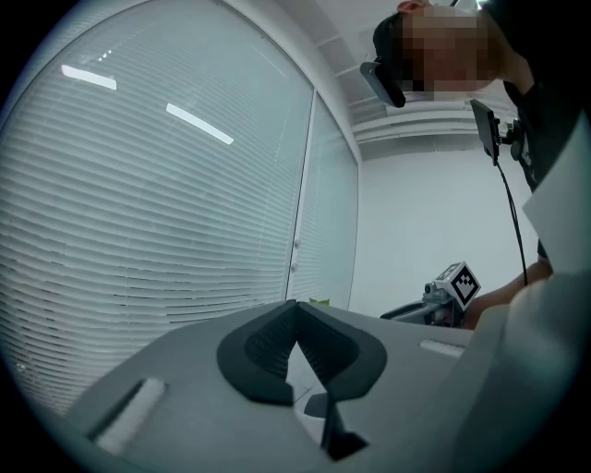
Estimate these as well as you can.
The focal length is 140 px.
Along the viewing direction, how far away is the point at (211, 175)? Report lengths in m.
The depth is 0.35 m.

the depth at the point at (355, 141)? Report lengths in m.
The depth is 1.66 m.

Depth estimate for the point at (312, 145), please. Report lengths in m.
Around 0.78 m.

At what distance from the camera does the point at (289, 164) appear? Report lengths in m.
Its depth is about 0.62 m.

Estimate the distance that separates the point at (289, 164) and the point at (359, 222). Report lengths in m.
I get 1.43 m.

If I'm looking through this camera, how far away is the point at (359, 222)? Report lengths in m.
I'd estimate 1.75 m.

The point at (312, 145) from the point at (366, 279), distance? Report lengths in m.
roughly 1.54 m

